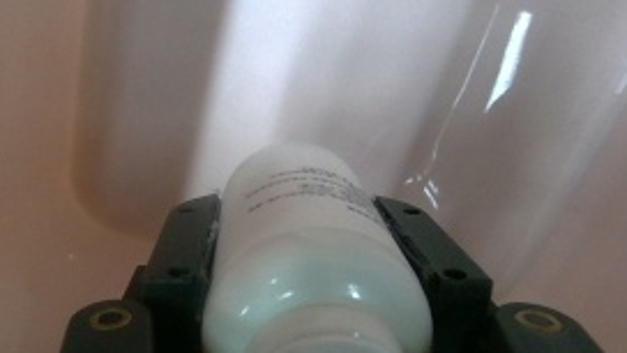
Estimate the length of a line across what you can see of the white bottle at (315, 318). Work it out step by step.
Real size ≈ 3.3 cm
Opposite edges: (203, 320), (429, 317)
Size in pixels = √((429 − 203)² + (320 − 317)²) = 226 px
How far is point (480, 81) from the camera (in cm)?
13.6
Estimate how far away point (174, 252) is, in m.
0.085
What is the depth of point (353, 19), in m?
0.131
